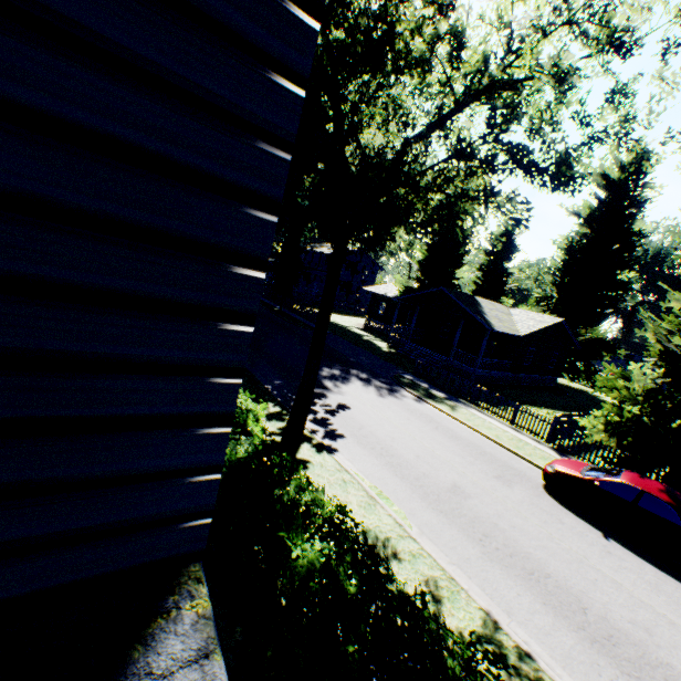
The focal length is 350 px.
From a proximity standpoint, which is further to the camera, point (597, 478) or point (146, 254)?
point (597, 478)

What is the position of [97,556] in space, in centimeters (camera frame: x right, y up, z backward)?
(-69, -61, -102)

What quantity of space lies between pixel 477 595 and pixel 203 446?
852 cm

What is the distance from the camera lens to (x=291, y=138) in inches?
38.3

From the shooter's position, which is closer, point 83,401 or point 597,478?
point 83,401

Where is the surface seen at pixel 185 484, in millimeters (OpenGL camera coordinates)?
(-481, -446, -1107)

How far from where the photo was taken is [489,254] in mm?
45018

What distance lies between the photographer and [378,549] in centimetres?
766

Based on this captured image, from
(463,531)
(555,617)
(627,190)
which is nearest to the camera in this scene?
(555,617)

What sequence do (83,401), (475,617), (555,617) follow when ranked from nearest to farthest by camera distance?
1. (83,401)
2. (475,617)
3. (555,617)

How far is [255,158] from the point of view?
938mm

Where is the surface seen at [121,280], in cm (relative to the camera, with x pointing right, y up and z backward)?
(-53, 14, -85)

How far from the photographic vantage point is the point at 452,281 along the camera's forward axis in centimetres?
4243

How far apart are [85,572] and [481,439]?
17.1 metres

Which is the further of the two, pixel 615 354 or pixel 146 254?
pixel 615 354

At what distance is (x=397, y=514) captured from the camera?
30.2 ft

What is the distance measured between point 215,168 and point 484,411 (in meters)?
21.6

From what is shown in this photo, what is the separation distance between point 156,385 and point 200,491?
41 cm

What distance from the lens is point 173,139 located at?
2.70 feet

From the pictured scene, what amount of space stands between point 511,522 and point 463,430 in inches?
261

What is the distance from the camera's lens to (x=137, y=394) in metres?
0.95

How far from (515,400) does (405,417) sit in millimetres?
12842

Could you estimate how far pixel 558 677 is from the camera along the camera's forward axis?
19.8 feet
